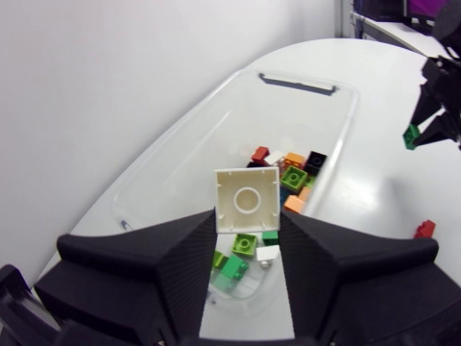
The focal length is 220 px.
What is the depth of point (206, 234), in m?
0.08
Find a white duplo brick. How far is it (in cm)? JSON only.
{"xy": [248, 198], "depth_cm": 10.4}
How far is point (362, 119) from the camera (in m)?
0.45
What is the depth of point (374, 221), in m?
0.30
